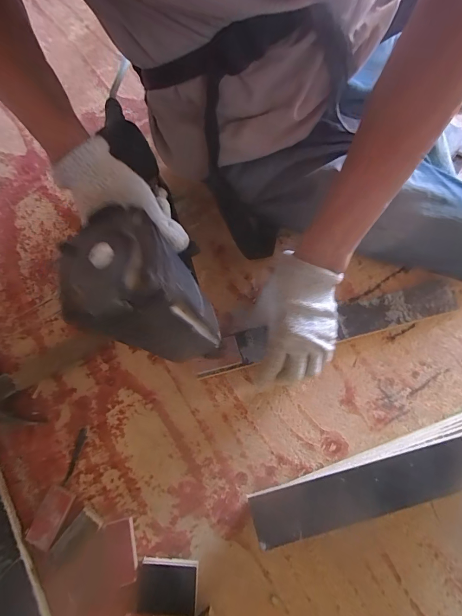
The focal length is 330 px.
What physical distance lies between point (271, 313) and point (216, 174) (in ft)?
0.582

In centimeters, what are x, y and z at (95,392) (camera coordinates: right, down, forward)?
(-18.6, 11.6, 44.9)

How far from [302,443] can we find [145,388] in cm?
22.1

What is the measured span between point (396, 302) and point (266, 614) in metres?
0.412

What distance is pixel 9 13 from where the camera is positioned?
0.271 meters

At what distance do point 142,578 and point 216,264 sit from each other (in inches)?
16.01

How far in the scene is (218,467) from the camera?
1.360 feet

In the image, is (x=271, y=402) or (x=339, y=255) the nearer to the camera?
(x=339, y=255)

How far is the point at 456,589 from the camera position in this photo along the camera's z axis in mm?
370

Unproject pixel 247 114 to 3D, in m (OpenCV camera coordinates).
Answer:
(0.017, -0.203, 0.344)

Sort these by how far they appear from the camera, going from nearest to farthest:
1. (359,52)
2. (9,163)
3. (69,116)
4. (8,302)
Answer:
(69,116) < (359,52) < (8,302) < (9,163)

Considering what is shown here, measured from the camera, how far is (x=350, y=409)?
17.15 inches

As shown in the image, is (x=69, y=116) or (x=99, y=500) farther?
(x=99, y=500)

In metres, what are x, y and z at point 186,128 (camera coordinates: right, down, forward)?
(-0.052, -0.209, 0.380)

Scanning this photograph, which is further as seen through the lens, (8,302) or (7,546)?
(8,302)

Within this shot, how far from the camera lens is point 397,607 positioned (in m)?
0.364

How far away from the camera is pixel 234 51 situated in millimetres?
316

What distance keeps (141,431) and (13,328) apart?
25.1 cm

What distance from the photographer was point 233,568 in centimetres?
37.8

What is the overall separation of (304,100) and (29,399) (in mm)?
500

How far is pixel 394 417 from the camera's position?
1.411 feet

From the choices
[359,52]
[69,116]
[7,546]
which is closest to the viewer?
[69,116]

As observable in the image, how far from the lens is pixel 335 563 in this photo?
1.244ft
